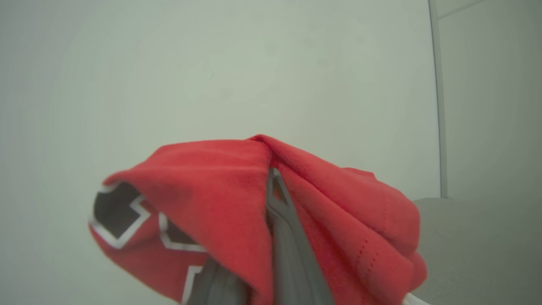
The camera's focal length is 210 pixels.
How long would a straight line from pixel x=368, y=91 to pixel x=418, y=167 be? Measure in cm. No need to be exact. About 41cm
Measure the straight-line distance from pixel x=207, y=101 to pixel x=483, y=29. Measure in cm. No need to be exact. About 95cm
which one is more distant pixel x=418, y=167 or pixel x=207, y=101 Pixel x=418, y=167
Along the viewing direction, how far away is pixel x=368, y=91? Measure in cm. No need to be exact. About 71cm
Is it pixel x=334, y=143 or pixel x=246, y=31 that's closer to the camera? Pixel x=246, y=31
